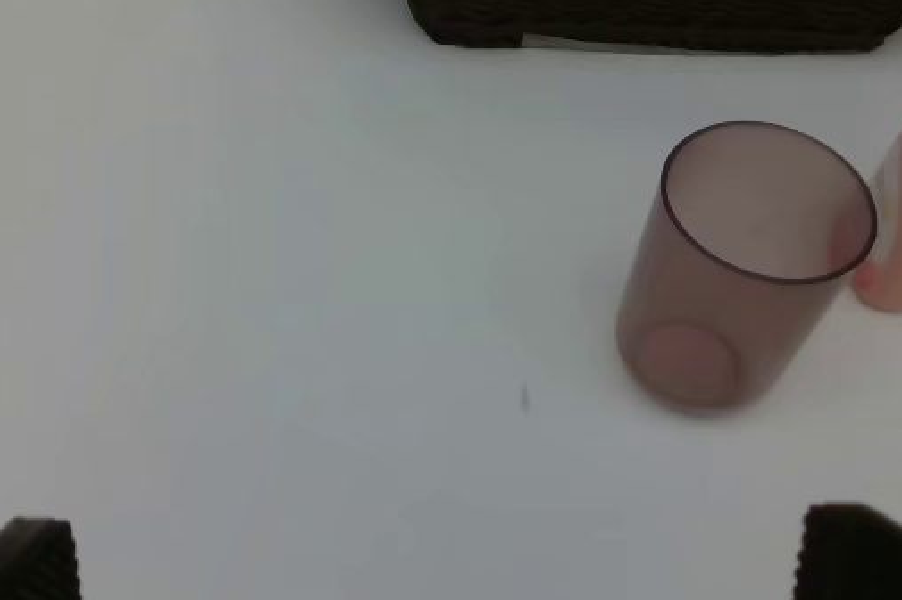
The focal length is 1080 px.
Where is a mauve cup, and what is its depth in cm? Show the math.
Position in the image: (761, 220)
Edge pixels: (640, 381), (815, 140)
Span in the image = √((815 - 640)² + (381 - 140)²) = 298 px
Physical span ≈ 11.3 cm
Depth = focal length · physical span / span in the image = 1080 · 11.3 / 298 = 41.0 cm
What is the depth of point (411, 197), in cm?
50.1
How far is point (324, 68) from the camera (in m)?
0.552
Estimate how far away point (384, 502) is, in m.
0.406
